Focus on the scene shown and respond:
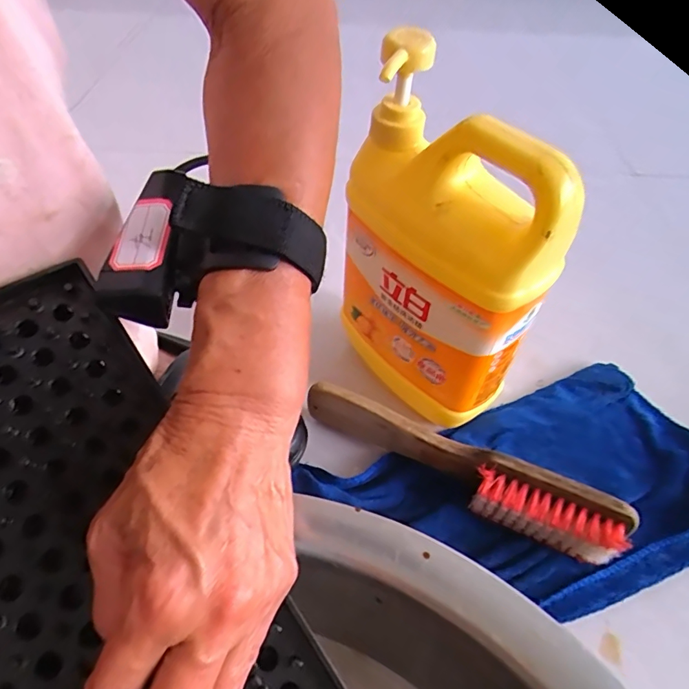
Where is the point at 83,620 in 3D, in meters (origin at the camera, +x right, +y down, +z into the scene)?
(-0.102, 0.108, 0.190)

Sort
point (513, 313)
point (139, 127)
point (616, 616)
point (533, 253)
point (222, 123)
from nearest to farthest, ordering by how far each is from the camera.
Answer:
point (222, 123), point (533, 253), point (513, 313), point (616, 616), point (139, 127)

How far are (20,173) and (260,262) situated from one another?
0.102 m

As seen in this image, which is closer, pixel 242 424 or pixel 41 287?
pixel 242 424

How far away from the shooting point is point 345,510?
0.233 metres

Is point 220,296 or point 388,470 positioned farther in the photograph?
point 388,470

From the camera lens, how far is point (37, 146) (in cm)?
19.2

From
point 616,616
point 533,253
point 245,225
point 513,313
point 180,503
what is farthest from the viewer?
point 616,616

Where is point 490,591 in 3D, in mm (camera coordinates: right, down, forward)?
(64, 108, 213)

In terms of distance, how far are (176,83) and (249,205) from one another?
0.190 m

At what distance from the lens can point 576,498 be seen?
311 mm

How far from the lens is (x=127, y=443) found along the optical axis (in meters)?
0.217

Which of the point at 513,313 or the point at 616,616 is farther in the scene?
the point at 616,616

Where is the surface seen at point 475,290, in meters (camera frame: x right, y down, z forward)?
(0.073, -0.030, 0.271)

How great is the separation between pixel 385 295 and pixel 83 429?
0.665ft

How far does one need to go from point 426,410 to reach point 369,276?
116mm

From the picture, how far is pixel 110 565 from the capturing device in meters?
0.172

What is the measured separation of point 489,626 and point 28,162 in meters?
0.272

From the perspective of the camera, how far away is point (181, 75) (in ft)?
1.040

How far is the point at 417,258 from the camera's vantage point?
0.292 metres

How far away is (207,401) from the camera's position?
188mm

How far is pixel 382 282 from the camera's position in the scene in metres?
0.334

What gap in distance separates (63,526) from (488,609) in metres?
0.183
